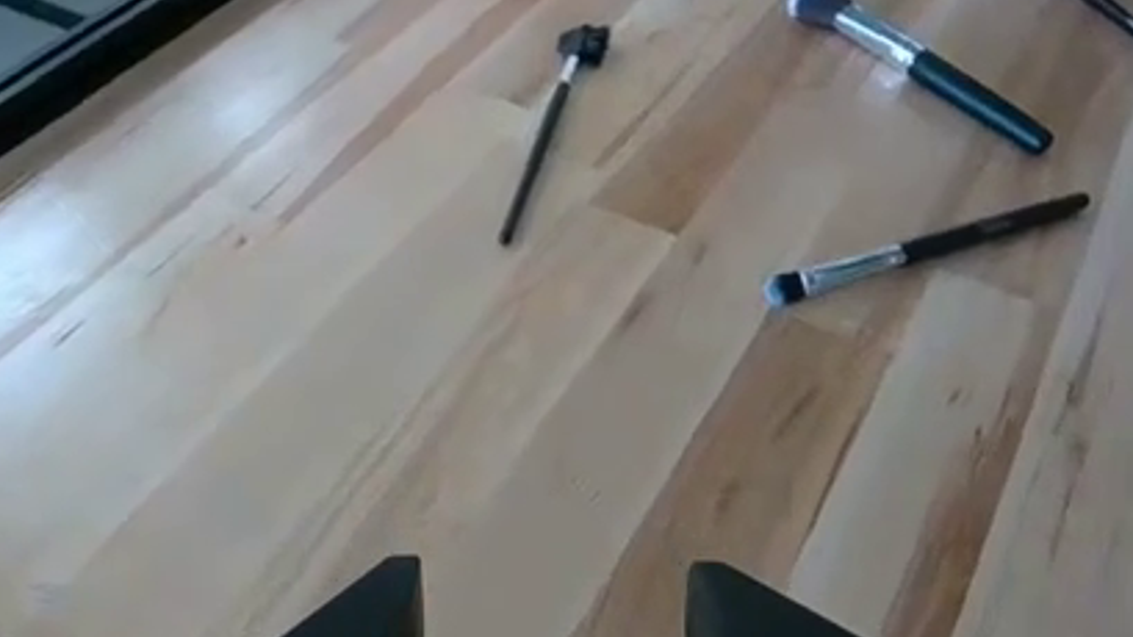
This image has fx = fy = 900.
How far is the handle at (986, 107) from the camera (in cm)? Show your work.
Actual size ≈ 6.9 cm
Edge pixels: (914, 60), (1048, 147)
Size in the image = √((1048 − 914)² + (147 − 60)²) = 160 px
Depth = focal length × actual size ÷ size in the image = 900 × 6.9 ÷ 160 = 38.8 cm
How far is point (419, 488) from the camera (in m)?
0.276
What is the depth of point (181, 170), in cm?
37.4
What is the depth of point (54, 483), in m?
0.283
